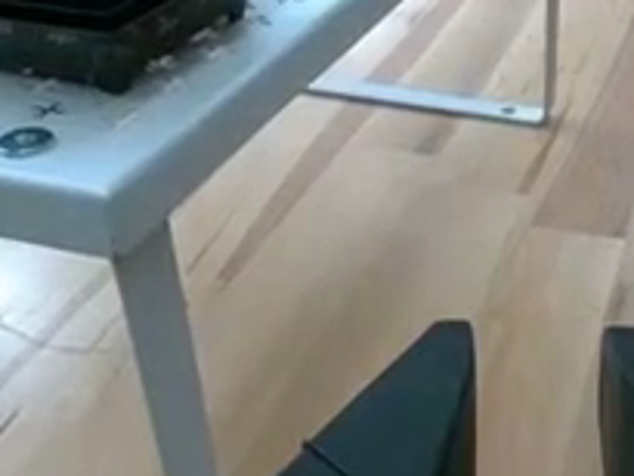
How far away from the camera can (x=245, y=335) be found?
352 mm

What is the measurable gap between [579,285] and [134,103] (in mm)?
213

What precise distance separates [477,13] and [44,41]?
0.430m

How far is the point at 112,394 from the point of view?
1.099 ft

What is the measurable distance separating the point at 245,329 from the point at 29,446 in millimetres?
78

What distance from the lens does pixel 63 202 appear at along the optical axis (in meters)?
0.168

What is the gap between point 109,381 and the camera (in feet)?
1.115

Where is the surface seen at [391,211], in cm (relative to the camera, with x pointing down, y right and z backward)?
(-1.1, 3.2, -41.2)

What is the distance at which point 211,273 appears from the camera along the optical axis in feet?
1.265

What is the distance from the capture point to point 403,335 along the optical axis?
13.50 inches

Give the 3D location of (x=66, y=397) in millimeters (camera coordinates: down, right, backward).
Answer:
(50, -78, -336)

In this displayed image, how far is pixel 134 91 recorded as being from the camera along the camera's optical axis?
0.196 m

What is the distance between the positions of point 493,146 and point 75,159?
0.304 m

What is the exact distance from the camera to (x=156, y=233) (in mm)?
182

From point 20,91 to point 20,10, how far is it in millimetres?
15

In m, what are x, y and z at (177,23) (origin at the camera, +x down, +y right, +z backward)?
(-0.043, -0.027, -0.206)

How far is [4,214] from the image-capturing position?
6.87 inches
